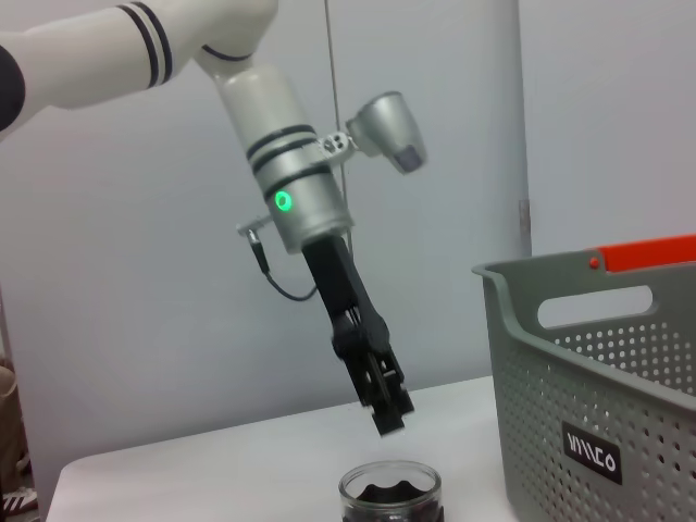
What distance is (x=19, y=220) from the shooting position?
731 mm

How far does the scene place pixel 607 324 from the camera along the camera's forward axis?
579 mm

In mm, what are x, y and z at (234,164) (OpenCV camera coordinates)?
(-142, -118, 780)

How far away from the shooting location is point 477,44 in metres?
0.83

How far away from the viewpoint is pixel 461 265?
872mm

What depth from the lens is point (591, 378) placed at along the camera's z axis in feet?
1.20

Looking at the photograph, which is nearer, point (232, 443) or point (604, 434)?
point (604, 434)

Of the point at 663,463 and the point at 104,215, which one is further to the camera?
the point at 104,215

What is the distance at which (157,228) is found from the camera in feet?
2.52

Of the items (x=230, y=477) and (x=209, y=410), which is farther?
(x=209, y=410)

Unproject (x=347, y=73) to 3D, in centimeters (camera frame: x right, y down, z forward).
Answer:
(-0.8, -23.1, 80.0)

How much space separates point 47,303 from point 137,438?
18.9cm

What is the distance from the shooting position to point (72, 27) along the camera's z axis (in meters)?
0.41

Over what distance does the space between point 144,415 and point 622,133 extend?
667 millimetres

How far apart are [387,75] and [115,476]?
1.798ft

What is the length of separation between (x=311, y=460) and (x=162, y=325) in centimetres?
25.2

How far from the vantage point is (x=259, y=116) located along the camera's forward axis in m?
0.49
